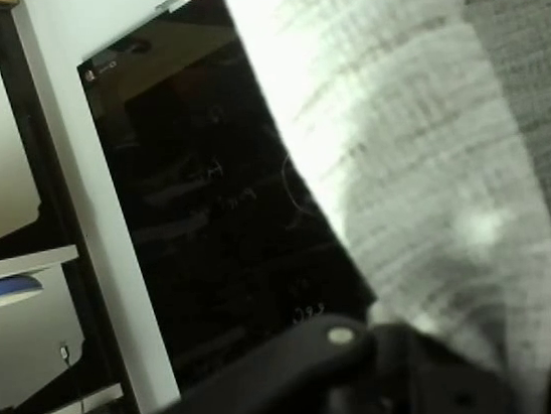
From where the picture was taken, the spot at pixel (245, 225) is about 1.6 m away.
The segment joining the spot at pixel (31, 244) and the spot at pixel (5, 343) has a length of 0.4 m.
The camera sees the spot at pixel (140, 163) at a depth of 1.8 m.
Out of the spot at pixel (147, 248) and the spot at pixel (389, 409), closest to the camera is the spot at pixel (389, 409).
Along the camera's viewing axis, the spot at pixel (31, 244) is 1.8 m out.
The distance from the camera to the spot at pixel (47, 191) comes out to 1.8 m.
